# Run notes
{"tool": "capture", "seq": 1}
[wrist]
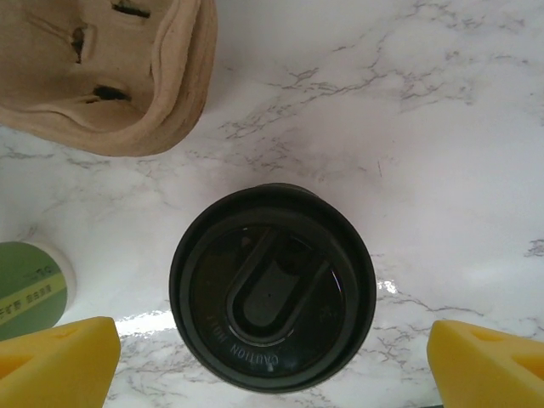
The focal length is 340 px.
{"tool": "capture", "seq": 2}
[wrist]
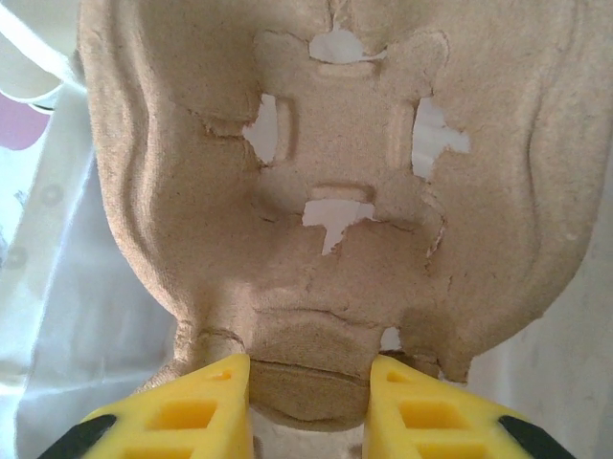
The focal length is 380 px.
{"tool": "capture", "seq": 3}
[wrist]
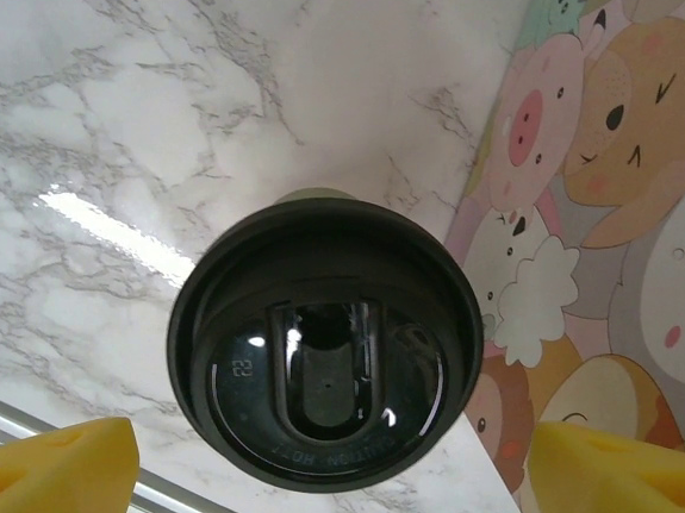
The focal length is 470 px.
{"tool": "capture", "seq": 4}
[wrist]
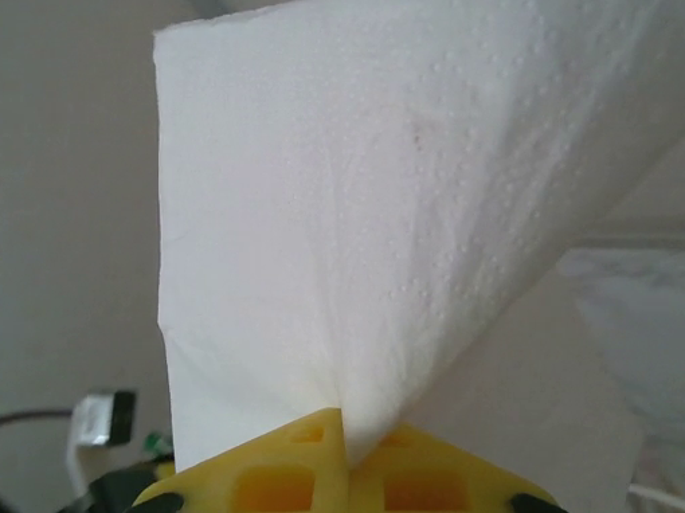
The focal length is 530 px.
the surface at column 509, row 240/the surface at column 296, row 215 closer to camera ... surface at column 509, row 240
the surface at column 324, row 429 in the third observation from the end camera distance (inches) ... 3.6
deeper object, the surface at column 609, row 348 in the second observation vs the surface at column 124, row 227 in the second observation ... surface at column 609, row 348 in the second observation
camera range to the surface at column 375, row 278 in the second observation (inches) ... 3.7
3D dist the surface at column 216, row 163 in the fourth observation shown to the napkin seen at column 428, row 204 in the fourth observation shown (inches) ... 2.2
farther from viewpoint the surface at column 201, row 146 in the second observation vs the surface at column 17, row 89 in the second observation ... surface at column 17, row 89 in the second observation
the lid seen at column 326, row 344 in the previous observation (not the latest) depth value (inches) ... 4.4
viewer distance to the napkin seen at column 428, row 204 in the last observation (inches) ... 3.0
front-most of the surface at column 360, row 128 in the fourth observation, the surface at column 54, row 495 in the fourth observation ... surface at column 360, row 128 in the fourth observation
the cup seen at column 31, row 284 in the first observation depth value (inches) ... 7.5
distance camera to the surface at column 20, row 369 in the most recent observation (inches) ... 25.2
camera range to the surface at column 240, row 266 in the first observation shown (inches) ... 5.1
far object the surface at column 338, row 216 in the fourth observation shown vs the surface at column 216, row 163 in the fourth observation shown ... surface at column 216, row 163 in the fourth observation shown
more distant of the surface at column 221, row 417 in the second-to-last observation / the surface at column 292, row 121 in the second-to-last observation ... surface at column 292, row 121 in the second-to-last observation
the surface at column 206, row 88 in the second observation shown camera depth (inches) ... 3.5
